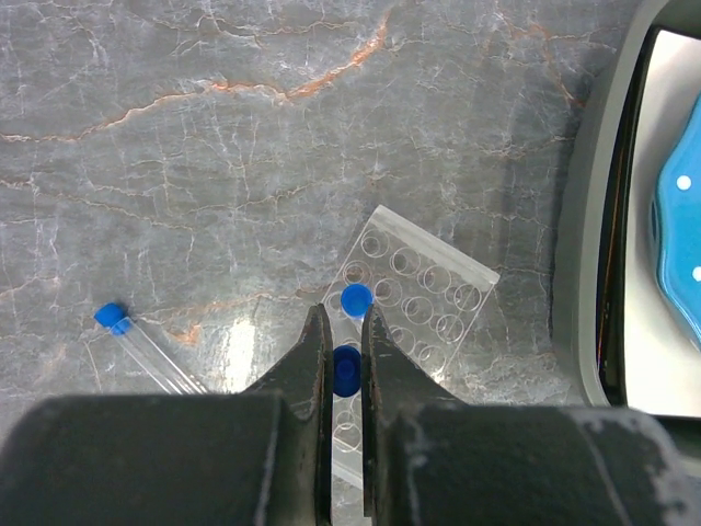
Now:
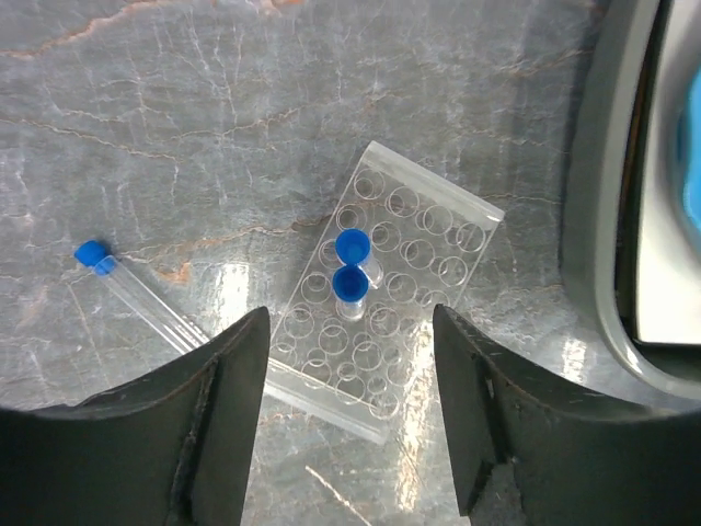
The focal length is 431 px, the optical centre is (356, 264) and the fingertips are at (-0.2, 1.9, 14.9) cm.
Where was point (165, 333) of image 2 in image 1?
[172, 392]
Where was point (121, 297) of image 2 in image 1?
[133, 356]
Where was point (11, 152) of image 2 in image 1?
[47, 222]
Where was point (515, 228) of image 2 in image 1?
[507, 298]
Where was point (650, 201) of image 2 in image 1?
[632, 275]
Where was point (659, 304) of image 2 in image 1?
[646, 372]
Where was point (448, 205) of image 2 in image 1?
[447, 266]
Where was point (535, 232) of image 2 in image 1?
[526, 302]
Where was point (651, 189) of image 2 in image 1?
[632, 264]
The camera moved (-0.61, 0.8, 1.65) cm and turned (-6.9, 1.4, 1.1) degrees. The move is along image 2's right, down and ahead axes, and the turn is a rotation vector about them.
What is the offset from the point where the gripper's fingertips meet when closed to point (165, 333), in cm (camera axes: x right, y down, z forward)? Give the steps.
In image 1: (172, 392)
Lens distortion: small
Without the rotation = (172, 392) rotated by (6.9, -1.4, -1.1) degrees = (167, 342)
Parallax in y = 342 - 333 = 9 px, too small to triangulate
Depth by eye: about 23.5 cm
Right of the camera = (x - centre x) * depth / focal length = (165 - 356) * 23.5 / 431 = -10.4 cm
Down from the camera = (y - centre y) * depth / focal length = (333 - 264) * 23.5 / 431 = 3.8 cm
From the fingertips = (right, down, depth) - fingertips = (-10.4, 3.8, 23.5) - (-0.2, 1.9, 14.9) = (-10.2, 1.9, 8.6) cm
Between the fingers? no
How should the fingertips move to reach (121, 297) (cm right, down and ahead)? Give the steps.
In image 1: (133, 356)
Lens distortion: small, but the shift is too small to rely on once the turn is undone
Depth by eye: about 22.5 cm
Right of the camera = (x - centre x) * depth / focal length = (121 - 356) * 22.5 / 431 = -12.3 cm
Down from the camera = (y - centre y) * depth / focal length = (297 - 264) * 22.5 / 431 = 1.7 cm
From the fingertips = (right, down, depth) - fingertips = (-12.3, 1.7, 22.5) - (-0.2, 1.9, 14.9) = (-12.1, -0.2, 7.6) cm
Between the fingers? no
